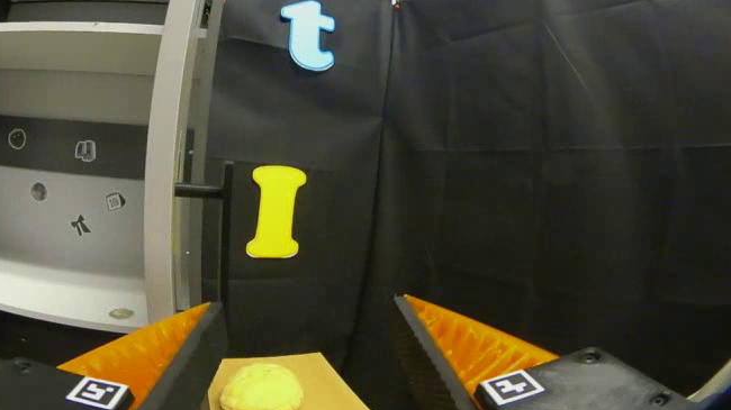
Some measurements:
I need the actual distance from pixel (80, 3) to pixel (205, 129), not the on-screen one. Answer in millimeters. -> 529mm
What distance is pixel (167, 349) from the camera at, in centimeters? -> 10.3cm
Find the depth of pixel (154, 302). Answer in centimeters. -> 16.7cm
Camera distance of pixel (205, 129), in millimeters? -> 381mm
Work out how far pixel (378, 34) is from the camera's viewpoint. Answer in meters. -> 1.148m
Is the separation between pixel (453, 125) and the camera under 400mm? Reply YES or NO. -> NO
